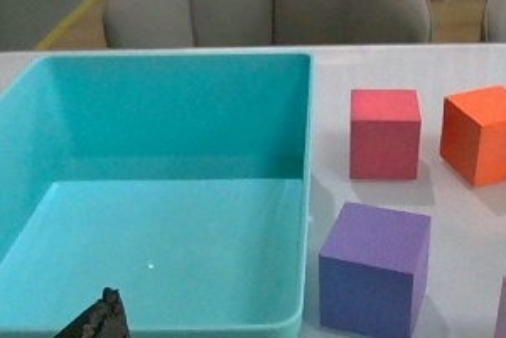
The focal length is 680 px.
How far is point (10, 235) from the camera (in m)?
0.504
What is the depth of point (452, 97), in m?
0.579
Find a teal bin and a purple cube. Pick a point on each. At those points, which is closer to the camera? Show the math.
Teal bin: pixel (144, 176), depth ≈ 59.0 cm
Purple cube: pixel (373, 257), depth ≈ 40.0 cm
Compare the depths: 40.0 < 59.0
Closer: purple cube
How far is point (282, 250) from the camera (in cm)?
50.2
